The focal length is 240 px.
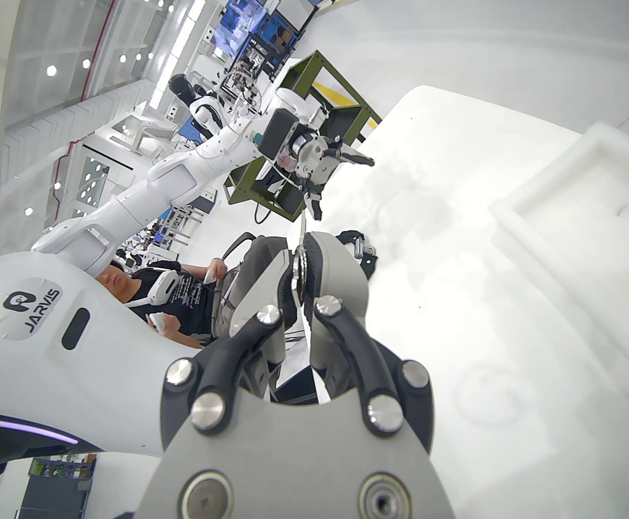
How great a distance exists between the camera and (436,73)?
143.8 cm

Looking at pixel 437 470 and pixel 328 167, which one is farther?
pixel 328 167

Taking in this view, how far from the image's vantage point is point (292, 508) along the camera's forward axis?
44 millimetres

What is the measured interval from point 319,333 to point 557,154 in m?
0.454

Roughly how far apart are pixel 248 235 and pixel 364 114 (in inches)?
30.84

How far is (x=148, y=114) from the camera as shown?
5.133 meters

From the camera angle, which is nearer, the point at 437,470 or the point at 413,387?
the point at 413,387

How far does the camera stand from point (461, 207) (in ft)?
1.296

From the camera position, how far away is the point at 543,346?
0.821 feet

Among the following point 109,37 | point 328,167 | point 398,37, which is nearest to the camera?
point 328,167

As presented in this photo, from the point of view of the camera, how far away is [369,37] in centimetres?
243.7

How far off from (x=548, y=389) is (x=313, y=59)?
1.167 meters

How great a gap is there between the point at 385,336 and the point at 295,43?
584.8 cm

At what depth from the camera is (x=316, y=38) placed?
4.103 meters

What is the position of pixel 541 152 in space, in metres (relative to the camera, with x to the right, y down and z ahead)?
(0.354, -0.150, 0.323)

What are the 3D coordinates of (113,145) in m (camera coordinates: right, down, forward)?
(-4.135, -2.268, 4.804)

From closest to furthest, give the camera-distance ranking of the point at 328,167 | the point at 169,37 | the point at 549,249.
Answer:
1. the point at 549,249
2. the point at 328,167
3. the point at 169,37

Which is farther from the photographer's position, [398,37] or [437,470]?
[398,37]

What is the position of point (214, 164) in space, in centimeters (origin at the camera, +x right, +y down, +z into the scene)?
(-19.8, -18.6, 49.9)

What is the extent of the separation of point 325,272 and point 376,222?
47.0 centimetres

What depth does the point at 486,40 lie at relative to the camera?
1.215 metres

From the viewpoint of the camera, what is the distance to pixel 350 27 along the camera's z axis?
3042mm

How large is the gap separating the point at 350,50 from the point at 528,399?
358.9 cm
